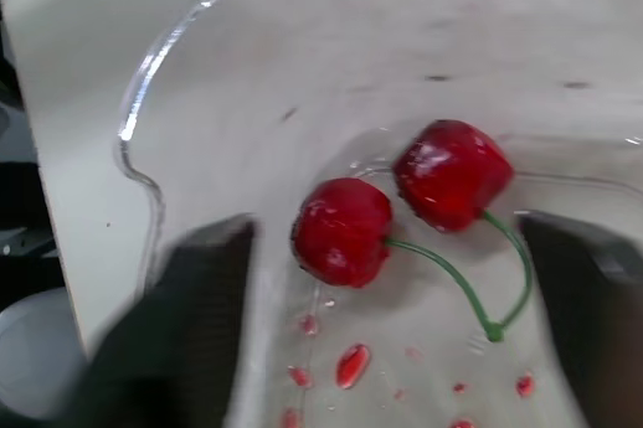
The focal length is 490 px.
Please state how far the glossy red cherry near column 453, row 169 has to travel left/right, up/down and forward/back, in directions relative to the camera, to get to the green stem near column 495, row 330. right 1 cm, down 4 cm and forward 0 cm
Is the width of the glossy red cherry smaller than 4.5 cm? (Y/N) Y
